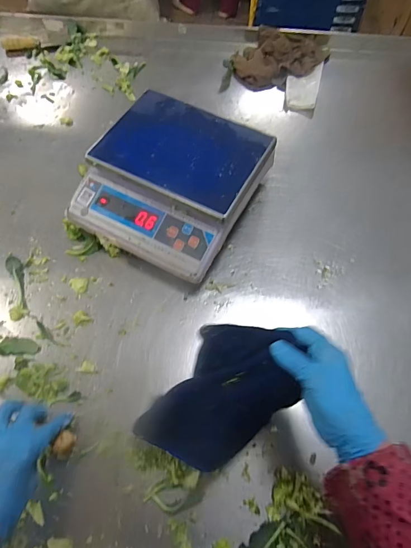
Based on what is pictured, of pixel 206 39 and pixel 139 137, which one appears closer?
pixel 139 137

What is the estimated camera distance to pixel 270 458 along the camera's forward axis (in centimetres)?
50.5

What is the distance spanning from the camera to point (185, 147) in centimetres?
63.4

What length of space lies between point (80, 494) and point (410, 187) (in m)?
0.80

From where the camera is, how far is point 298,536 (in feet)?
1.50

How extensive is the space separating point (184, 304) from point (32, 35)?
0.91 metres

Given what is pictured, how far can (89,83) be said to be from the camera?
89.2 centimetres

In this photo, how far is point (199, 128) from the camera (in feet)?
2.16

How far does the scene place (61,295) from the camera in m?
0.63

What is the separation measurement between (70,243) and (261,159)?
380mm

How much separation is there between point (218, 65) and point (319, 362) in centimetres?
82.7

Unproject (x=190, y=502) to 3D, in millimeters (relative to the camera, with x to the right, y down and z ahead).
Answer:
(-20, 304, 479)

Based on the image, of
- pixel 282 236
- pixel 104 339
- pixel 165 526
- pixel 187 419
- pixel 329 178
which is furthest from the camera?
pixel 329 178

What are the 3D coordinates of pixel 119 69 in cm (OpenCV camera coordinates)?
(-21.6, -51.5, 90.7)

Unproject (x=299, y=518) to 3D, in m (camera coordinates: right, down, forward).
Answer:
(0.121, 0.317, 0.466)

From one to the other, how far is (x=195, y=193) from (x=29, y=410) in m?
0.40

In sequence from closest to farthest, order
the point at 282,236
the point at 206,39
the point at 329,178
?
the point at 282,236 < the point at 329,178 < the point at 206,39

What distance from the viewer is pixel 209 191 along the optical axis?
59.7 cm

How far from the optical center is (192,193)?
0.60m

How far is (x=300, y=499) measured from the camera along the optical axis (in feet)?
1.55

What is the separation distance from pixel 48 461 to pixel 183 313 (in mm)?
285

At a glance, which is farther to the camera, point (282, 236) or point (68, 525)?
point (282, 236)

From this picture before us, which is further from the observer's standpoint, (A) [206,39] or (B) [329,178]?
(A) [206,39]
